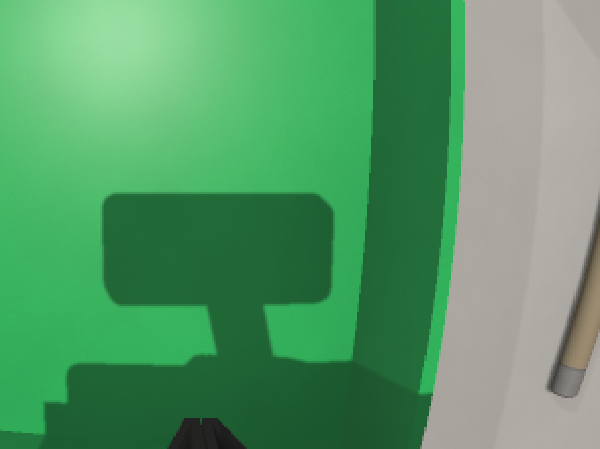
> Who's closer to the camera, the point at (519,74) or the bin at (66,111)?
The bin at (66,111)
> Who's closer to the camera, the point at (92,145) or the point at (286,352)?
The point at (92,145)
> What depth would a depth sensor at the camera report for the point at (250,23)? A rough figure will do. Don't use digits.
Sixteen centimetres
